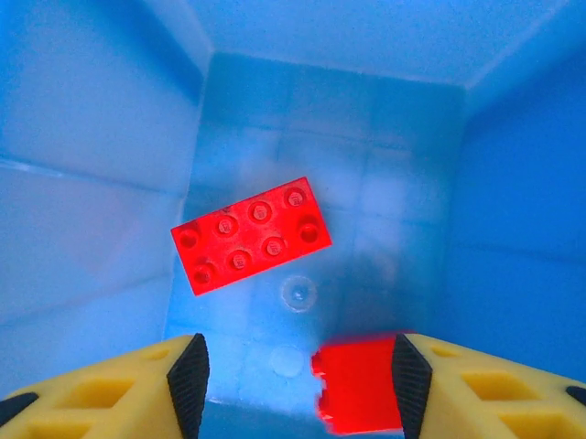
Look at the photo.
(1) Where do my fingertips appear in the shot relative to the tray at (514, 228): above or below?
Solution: below
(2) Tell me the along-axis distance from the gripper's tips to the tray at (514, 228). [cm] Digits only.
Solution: 3.3
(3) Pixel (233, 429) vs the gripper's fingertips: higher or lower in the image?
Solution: lower
